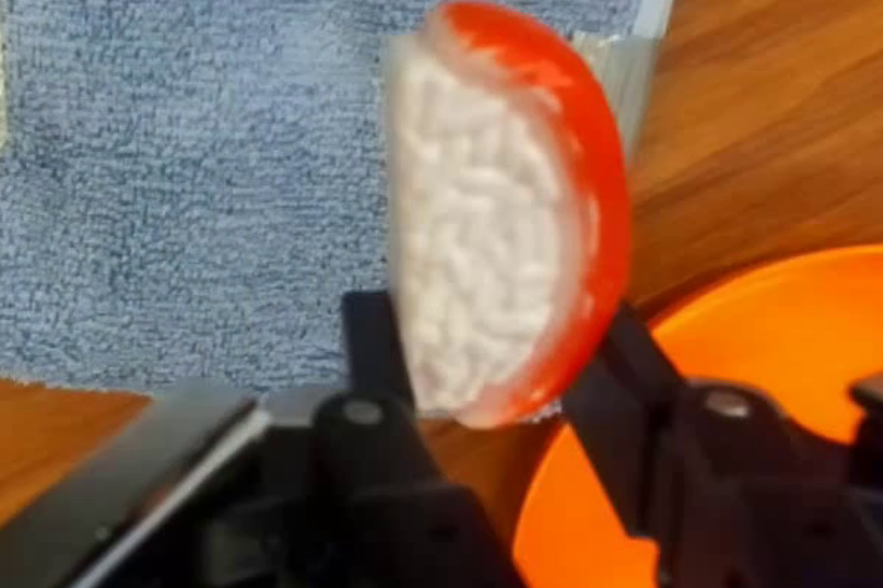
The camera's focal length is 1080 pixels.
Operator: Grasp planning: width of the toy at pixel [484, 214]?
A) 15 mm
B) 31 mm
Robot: B)
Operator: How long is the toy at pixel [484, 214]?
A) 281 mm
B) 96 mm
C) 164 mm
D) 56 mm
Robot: D)
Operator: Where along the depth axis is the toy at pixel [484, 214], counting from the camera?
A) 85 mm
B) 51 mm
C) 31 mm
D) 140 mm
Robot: D)
